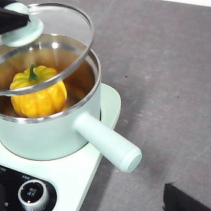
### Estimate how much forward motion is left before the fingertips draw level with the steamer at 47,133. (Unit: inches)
7.9

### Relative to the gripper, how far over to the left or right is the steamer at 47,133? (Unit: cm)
left: 4.2

